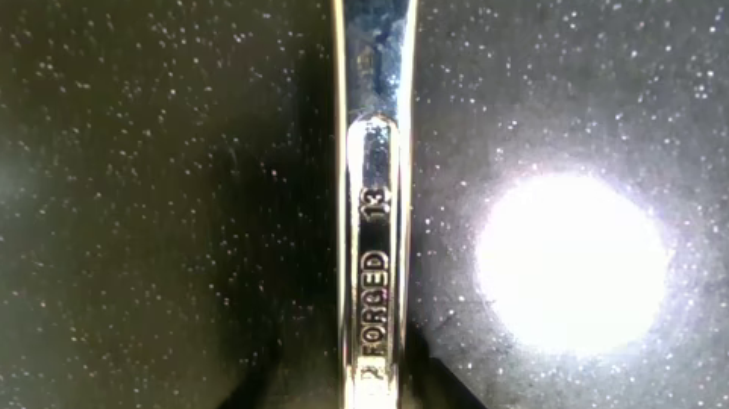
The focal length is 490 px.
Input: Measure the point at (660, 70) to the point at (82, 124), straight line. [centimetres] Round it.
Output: Around 10 centimetres.
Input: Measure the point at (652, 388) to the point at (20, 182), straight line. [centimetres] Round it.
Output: Around 13 centimetres.
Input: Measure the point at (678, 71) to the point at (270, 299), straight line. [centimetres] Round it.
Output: Around 8 centimetres.
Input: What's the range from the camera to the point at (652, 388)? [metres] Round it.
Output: Around 0.10 metres.
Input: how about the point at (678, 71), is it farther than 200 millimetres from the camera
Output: No.
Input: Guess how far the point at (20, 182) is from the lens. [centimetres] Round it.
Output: Around 9 centimetres.
